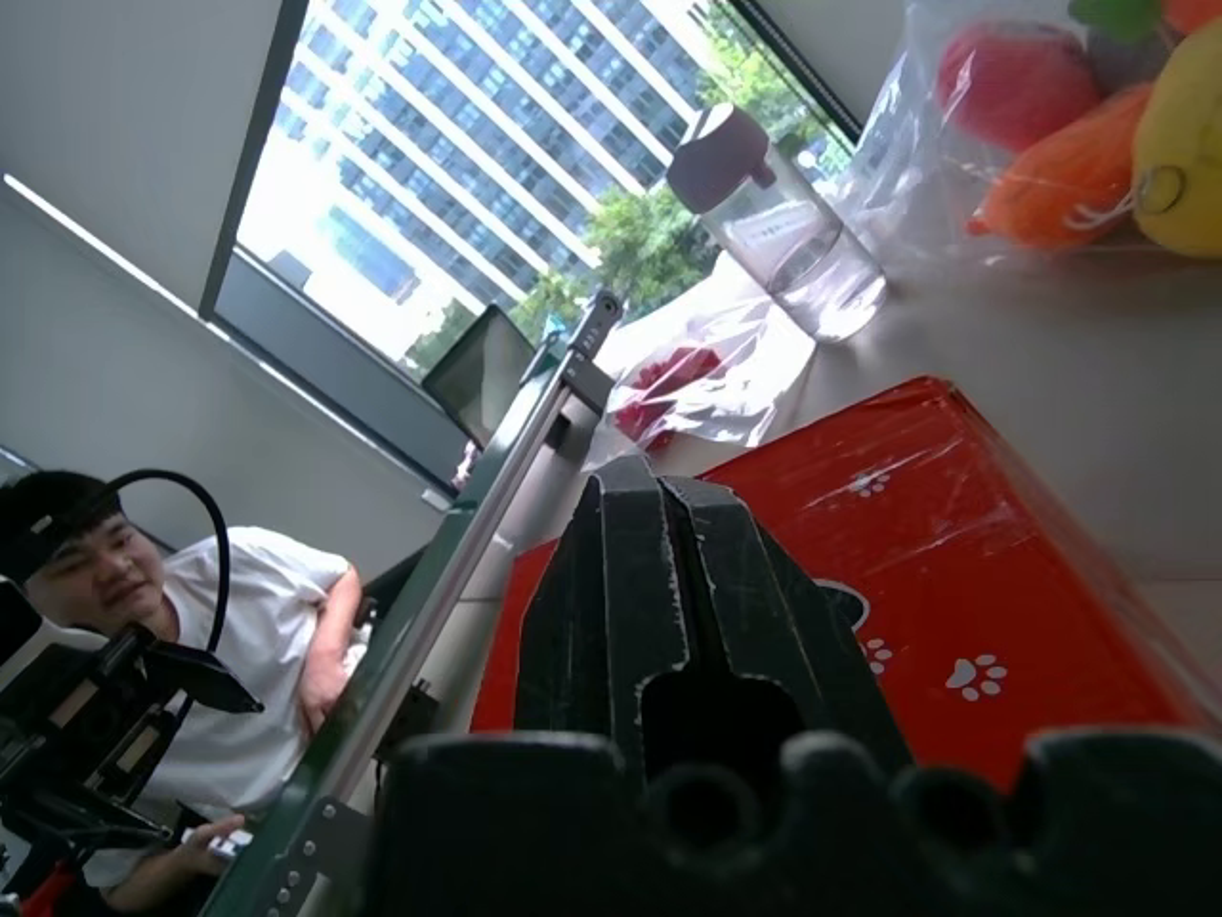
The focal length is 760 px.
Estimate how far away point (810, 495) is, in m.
0.23
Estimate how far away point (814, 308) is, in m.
0.49
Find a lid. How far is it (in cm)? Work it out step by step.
Location: (722, 148)
Opposite edges: (676, 194), (751, 118)
Size in pixels = sqrt((751 - 676)^2 + (194 - 118)^2) = 107 px
Real size: about 5.9 cm
Depth = focal length * real size / size in pixels = 760 * 5.9 / 107 = 41.9 cm
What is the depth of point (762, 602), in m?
0.07
